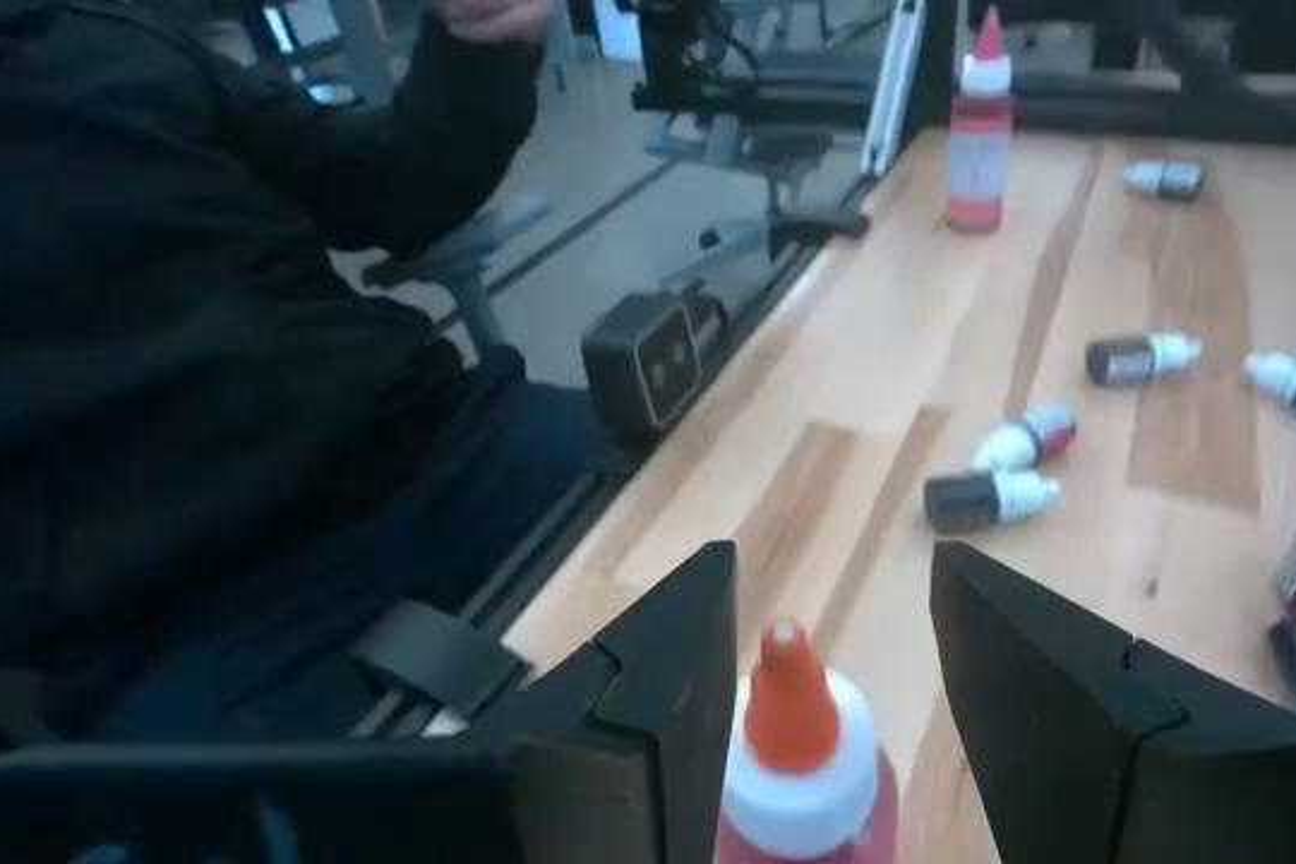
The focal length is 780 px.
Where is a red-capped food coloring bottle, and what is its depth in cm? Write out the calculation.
Location: (980, 142)
Opposite edges: (952, 116), (1012, 122)
Size in the image = √((1012 - 952)² + (122 - 116)²) = 60 px
True size ≈ 3.4 cm
Depth = focal length × true size / size in the image = 780 × 3.4 / 60 = 44.2 cm
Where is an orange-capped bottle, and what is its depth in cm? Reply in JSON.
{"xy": [810, 795], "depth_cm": 11.8}
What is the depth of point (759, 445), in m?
0.335
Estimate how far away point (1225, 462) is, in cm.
30.5
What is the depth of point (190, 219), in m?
0.566
